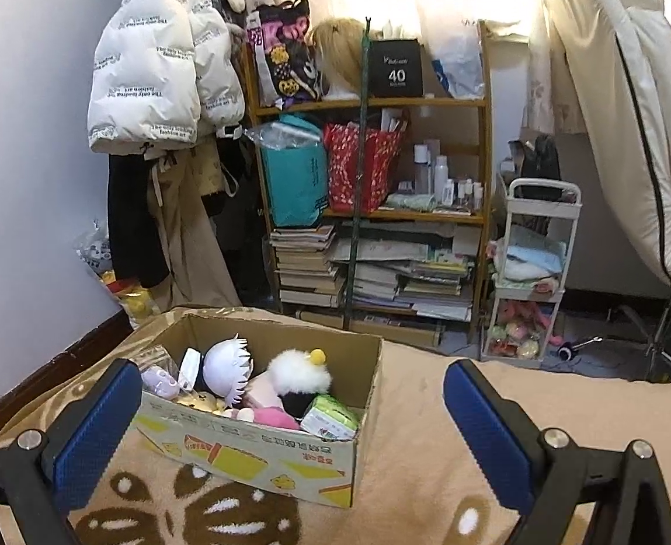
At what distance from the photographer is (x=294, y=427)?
29.9 cm

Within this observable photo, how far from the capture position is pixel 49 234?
3.047ft

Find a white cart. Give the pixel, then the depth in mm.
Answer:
(535, 274), 827 mm

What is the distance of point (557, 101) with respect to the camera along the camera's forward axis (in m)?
0.857

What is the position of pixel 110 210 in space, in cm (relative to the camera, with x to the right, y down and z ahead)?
(-70.6, -19.4, 96.8)

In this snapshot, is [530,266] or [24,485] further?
[530,266]

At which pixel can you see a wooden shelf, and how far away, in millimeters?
(371, 216), 1037 millimeters

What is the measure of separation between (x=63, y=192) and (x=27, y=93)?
0.387 metres

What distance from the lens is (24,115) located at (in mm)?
752

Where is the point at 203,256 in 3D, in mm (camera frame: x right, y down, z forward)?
(-438, -52, 1144)

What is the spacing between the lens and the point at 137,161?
92.6 centimetres

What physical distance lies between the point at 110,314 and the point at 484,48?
1.563 m

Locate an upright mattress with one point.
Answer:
[646, 105]

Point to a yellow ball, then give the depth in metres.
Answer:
(317, 356), 0.352 metres

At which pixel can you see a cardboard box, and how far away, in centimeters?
[257, 446], 26.9 centimeters

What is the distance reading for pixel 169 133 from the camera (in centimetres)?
75.0

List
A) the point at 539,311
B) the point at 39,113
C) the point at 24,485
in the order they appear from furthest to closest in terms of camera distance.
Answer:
the point at 539,311, the point at 39,113, the point at 24,485

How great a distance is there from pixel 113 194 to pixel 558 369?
150.3 cm

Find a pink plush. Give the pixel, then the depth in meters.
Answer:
[275, 417], 0.298 meters

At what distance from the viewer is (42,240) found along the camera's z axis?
90.9cm

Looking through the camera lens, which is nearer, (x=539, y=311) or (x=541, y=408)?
(x=541, y=408)

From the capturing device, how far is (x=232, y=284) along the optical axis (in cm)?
119.1

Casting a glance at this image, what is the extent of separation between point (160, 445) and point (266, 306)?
1002 millimetres
